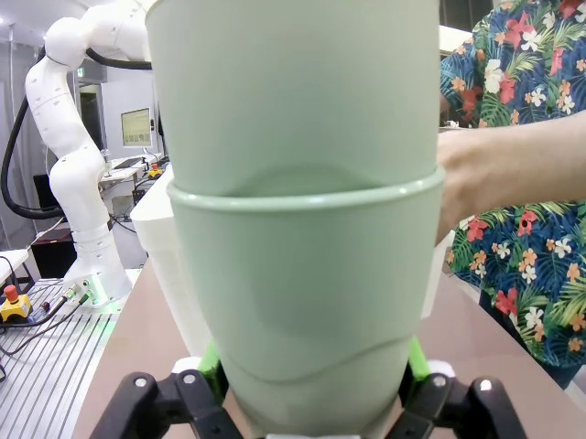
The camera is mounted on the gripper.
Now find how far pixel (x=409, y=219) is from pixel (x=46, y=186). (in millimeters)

3222 millimetres

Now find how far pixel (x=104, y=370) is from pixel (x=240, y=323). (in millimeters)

432 millimetres

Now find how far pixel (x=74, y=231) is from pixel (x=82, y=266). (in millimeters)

98 millimetres

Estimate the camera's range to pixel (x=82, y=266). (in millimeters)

732 millimetres

